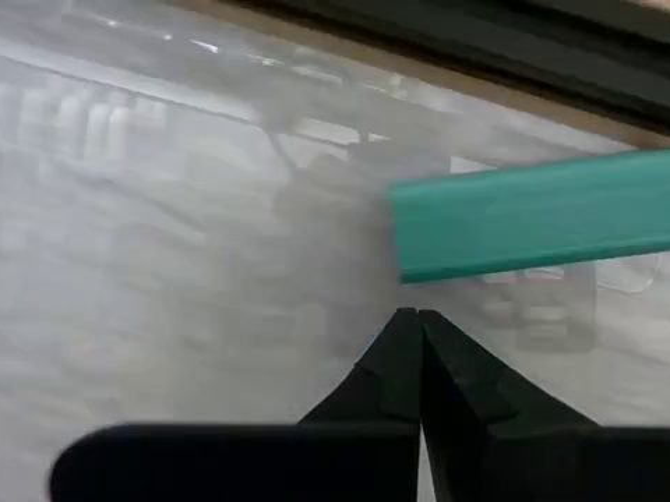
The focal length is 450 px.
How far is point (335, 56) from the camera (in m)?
0.119
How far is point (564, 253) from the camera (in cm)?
10.7
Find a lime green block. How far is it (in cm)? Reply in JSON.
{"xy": [627, 204], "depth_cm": 10.6}
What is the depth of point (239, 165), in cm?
12.4
